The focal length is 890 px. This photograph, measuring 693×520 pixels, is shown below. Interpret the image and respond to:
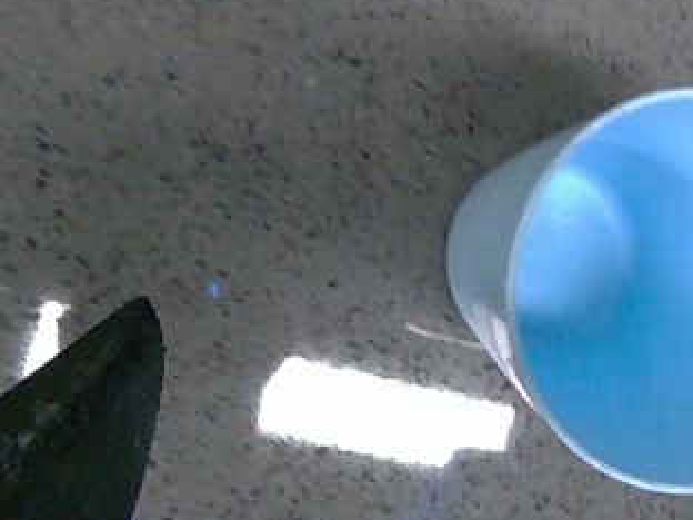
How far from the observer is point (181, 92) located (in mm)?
226

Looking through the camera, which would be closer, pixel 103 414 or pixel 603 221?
pixel 103 414

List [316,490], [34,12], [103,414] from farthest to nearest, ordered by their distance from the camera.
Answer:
1. [316,490]
2. [34,12]
3. [103,414]

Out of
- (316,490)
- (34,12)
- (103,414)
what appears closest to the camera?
(103,414)

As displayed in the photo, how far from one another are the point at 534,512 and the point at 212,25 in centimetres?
15.9

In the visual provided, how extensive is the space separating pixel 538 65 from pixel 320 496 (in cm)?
13.1

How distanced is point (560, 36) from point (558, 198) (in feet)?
0.151

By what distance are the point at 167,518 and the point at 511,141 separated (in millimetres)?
133

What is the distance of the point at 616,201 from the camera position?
0.779ft

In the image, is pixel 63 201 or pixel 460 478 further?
pixel 460 478

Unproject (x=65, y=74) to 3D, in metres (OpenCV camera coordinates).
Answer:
(-0.068, -0.046, 0.221)

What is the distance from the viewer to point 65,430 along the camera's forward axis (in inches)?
3.27

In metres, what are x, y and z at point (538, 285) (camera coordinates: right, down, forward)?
(0.053, 0.007, 0.242)

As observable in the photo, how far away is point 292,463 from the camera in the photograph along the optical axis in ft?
0.787

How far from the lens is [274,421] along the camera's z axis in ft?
0.781

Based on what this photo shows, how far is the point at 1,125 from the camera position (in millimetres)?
220

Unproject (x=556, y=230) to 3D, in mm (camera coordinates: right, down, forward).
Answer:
(58, -8, 242)

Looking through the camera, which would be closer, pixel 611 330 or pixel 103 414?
pixel 103 414

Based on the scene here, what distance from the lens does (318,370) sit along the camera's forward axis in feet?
0.783

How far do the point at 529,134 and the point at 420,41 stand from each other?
0.131 feet

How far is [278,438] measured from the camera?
0.783 ft

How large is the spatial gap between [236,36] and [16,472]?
0.167m

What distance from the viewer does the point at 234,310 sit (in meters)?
0.234
